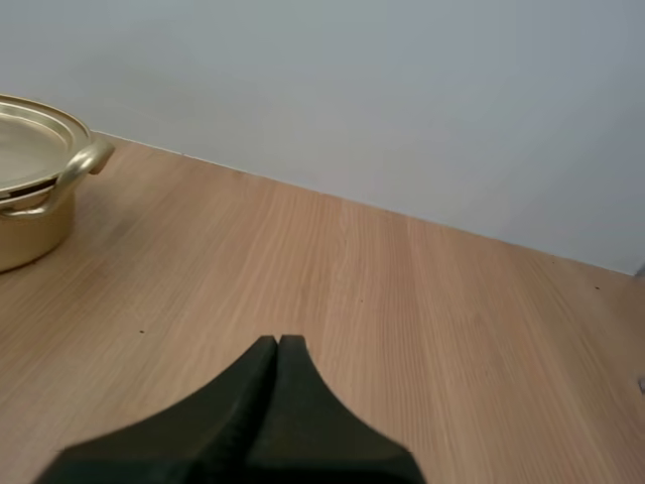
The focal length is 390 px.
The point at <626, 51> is 228 millimetres above the table.
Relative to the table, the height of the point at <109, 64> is 82 millimetres.
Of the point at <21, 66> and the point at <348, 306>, the point at <21, 66> is higher.
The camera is 219 millimetres above the table.
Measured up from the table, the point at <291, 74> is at 123 millimetres.
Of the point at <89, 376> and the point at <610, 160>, the point at <89, 376> is lower.
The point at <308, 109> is 92 millimetres above the table.
